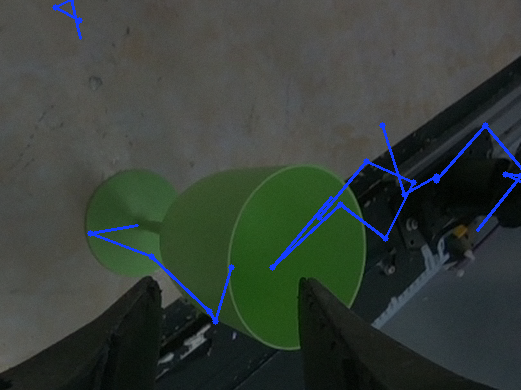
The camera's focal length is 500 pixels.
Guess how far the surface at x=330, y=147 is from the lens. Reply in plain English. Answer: 47.0 centimeters, roughly.
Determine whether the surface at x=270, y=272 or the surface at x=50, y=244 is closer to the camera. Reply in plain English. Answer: The surface at x=270, y=272, I think.
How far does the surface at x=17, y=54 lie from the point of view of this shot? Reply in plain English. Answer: It's 29.4 centimeters away.
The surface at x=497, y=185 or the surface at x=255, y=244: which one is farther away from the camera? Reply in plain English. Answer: The surface at x=497, y=185 is further away.
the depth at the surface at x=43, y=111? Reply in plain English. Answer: About 30.5 centimeters from the camera.
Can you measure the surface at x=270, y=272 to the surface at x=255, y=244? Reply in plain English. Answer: About 2.0 centimeters.
